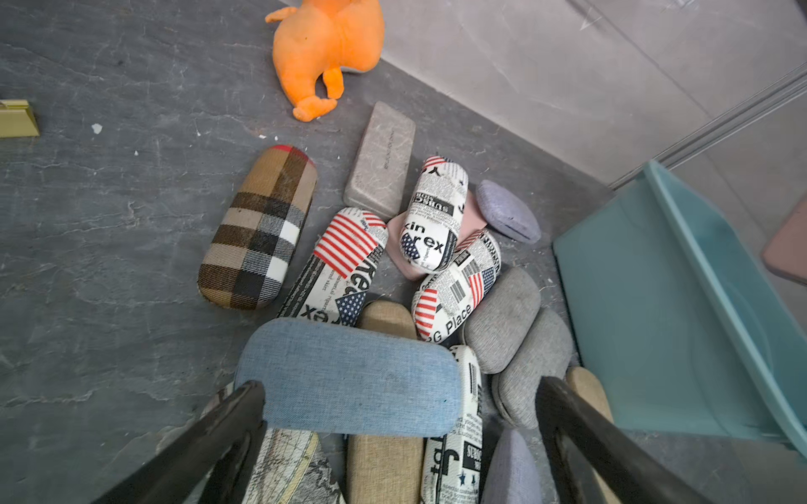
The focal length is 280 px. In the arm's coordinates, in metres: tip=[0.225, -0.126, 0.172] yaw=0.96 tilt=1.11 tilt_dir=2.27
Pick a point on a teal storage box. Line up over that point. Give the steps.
Teal storage box: at (693, 343)
Spot straight below the gripper: (326, 416)
Gap right in the image ≈ 0.340 m
Gap up in the image ≈ 0.061 m
Image right, in the arm's axes = (cos(yaw), sin(yaw)) = (cos(0.96), sin(0.96)) = (0.574, 0.819)
Image up, in the arm's axes = (-sin(yaw), cos(yaw)) = (-0.819, 0.574)
Move = gap right * image right + gap up * image up = 0.340 * (0.574, 0.819) + 0.061 * (-0.819, 0.574) = (0.145, 0.313) m
Goal = tip + move = (0.225, -0.126) + (0.145, 0.313) = (0.370, 0.187) m
Distance to move = sqrt(0.145^2 + 0.313^2) = 0.345 m
Lined up before moving (within 0.02 m)? 0.345 >= 0.02, so no
